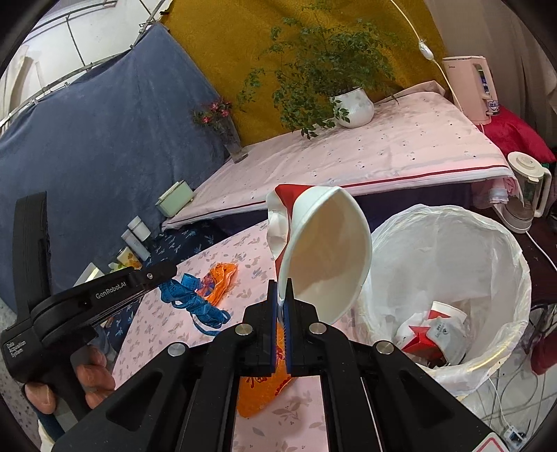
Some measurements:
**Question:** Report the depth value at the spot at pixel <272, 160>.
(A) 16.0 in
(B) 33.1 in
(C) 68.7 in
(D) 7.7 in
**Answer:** B

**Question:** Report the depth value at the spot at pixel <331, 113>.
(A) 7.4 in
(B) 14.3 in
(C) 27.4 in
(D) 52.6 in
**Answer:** C

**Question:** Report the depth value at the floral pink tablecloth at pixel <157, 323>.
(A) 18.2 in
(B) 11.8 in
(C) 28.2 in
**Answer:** A

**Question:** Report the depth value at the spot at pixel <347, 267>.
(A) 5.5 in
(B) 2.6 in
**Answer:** A

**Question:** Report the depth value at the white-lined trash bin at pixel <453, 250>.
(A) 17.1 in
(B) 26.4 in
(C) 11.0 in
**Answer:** C

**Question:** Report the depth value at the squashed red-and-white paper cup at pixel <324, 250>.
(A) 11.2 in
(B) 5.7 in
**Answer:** B

